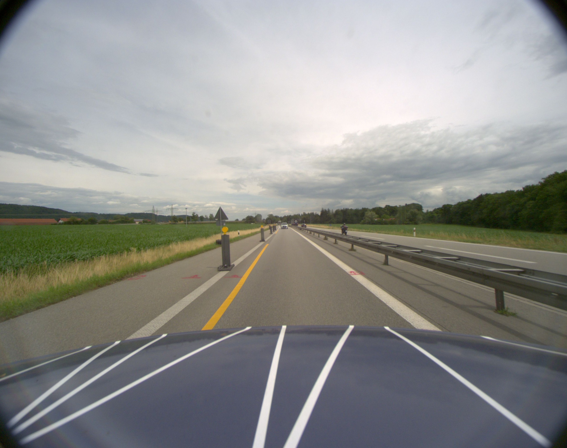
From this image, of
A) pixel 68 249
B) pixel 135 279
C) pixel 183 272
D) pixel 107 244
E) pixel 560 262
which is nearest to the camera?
pixel 135 279

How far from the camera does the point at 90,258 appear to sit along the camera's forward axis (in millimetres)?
17946

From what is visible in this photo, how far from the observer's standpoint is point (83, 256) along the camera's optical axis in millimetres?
17846

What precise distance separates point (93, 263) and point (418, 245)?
25291mm

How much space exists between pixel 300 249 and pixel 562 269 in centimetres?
1071

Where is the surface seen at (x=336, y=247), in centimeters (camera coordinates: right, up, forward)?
(367, -148, 1418)

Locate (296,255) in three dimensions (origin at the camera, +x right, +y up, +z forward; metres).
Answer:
(0.58, -1.50, 10.14)

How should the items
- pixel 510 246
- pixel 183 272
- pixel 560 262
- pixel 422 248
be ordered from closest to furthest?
pixel 183 272
pixel 560 262
pixel 422 248
pixel 510 246

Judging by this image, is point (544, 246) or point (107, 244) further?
point (107, 244)

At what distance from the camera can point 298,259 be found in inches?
357

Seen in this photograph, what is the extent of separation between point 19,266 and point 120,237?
28.2 meters

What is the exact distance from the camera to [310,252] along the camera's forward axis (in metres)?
11.1

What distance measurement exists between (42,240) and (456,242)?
5211 centimetres

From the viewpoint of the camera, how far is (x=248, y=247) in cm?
1422

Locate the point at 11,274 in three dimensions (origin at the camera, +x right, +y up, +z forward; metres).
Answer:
(-17.76, -3.13, 12.94)

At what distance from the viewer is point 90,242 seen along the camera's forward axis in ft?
94.3

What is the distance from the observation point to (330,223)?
60.7 metres

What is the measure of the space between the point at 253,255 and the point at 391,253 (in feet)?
21.7

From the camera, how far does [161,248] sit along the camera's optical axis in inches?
920

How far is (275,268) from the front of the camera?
7.50m

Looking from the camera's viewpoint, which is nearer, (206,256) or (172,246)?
(206,256)

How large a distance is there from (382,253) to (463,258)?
18.4 feet

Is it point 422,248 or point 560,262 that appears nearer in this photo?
point 560,262
